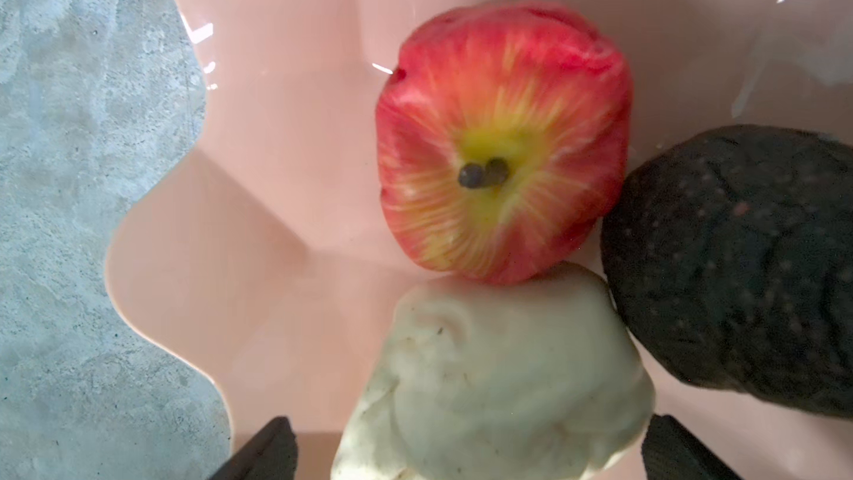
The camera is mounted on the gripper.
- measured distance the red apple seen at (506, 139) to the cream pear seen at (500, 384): 50 mm
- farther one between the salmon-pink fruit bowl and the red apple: The salmon-pink fruit bowl
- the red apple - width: 56 mm
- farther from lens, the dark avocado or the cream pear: The cream pear
